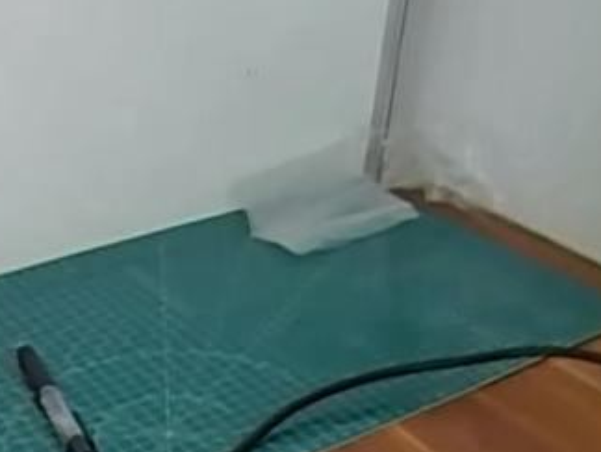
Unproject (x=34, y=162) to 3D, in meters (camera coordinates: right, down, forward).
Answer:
(-0.230, -0.056, 0.930)

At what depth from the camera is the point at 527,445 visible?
61.9 centimetres

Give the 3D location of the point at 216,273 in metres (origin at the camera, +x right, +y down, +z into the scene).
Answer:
(-0.061, 0.034, 0.779)

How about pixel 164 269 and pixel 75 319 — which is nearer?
pixel 75 319

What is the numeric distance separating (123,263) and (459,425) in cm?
28.9

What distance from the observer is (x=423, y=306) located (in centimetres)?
75.8

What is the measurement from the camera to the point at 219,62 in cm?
80.0

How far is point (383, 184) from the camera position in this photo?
93.4 cm

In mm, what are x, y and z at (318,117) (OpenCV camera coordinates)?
(15, -94, 959)

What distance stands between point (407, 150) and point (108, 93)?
0.891 feet

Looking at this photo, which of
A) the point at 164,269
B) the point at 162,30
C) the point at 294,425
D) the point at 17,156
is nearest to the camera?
the point at 294,425

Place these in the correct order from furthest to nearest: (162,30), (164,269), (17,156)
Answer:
(17,156)
(164,269)
(162,30)

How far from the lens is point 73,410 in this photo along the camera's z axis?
2.019 feet

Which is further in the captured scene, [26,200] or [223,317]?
[26,200]

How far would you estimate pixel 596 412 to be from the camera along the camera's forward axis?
0.637 m

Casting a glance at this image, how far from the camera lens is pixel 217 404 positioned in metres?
0.622

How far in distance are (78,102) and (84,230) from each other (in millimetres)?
255

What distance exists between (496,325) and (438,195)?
211 mm

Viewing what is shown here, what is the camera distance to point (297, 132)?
3.186ft

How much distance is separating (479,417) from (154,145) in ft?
1.315

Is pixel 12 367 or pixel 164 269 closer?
pixel 12 367

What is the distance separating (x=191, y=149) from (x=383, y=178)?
165 mm

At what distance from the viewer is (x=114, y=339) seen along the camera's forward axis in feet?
2.230
